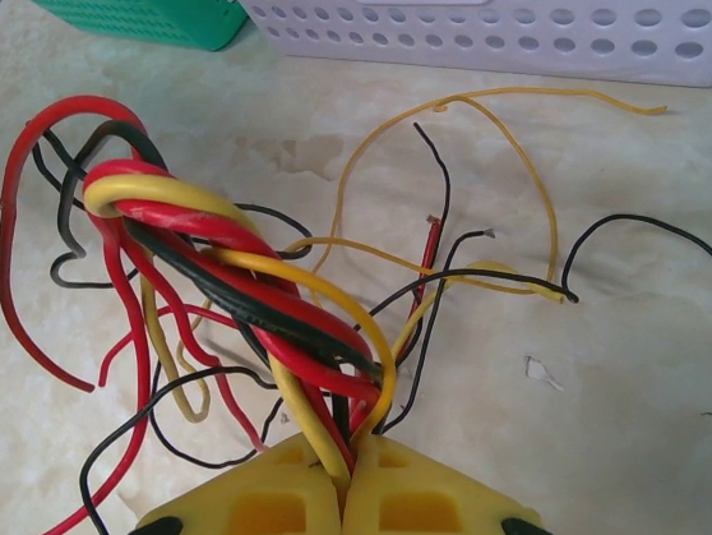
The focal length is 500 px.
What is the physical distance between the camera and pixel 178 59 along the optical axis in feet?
1.184

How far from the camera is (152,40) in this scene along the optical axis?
371 millimetres

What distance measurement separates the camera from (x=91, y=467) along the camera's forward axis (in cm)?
23.9

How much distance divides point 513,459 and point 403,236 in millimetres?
102

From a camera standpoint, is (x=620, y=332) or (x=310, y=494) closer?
(x=310, y=494)

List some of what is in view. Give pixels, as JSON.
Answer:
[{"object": "cables", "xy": [240, 268]}]

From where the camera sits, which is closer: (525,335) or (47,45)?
(525,335)

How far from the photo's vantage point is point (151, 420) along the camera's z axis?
0.235m

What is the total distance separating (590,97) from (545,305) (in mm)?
99

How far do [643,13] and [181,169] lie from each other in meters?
0.247

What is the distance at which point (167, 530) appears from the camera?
0.061 meters

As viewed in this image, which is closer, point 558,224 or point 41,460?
point 558,224

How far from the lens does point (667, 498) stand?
154 millimetres

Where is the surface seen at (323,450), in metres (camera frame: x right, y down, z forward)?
(-0.005, 0.027, 0.073)

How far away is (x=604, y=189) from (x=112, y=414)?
0.820 ft

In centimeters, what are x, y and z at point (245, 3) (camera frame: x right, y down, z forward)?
(-6.1, -14.6, 27.5)

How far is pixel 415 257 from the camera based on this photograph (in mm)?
222

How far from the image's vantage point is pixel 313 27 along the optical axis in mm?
269
